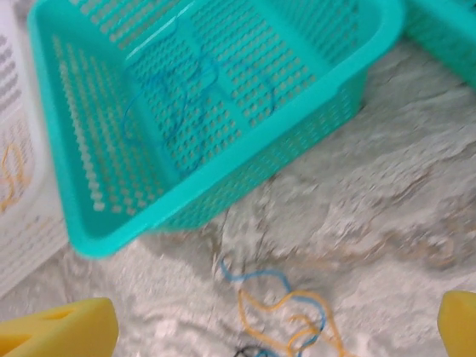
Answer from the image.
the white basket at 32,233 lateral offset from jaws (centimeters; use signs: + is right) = -22.3
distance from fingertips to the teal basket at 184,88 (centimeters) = 34.1
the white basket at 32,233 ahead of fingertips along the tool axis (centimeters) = 18.7
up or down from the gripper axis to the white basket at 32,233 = down
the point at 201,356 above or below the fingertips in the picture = below
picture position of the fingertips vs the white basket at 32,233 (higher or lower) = lower
